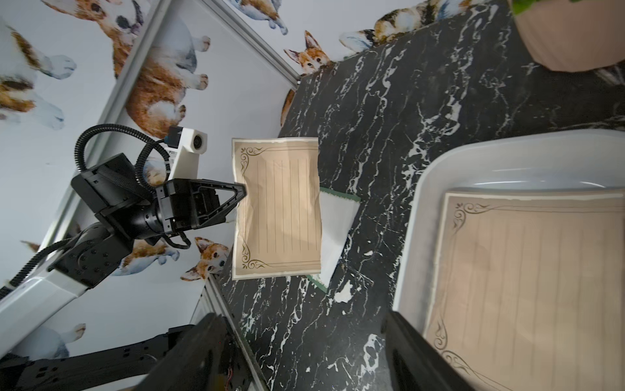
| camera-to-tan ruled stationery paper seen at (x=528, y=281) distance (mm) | 203 |
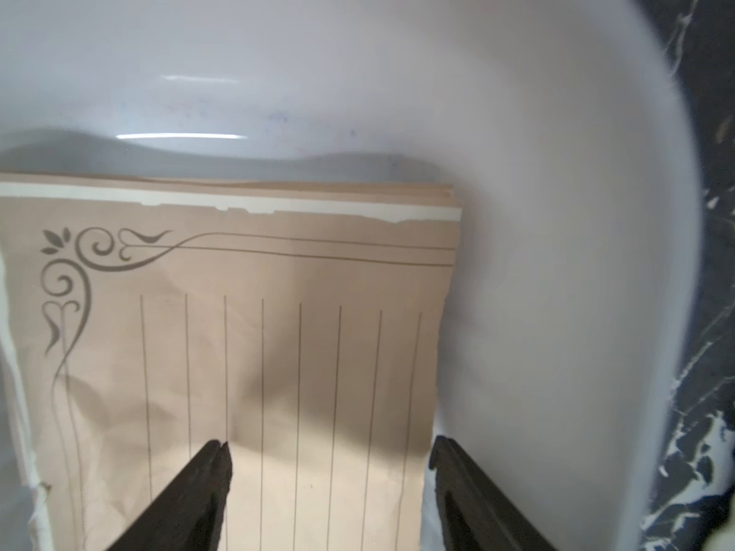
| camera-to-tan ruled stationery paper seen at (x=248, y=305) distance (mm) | 94 |
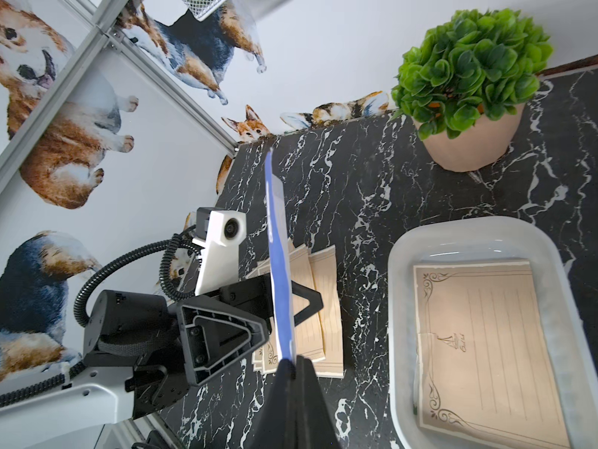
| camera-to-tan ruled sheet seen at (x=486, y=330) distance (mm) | 295 |
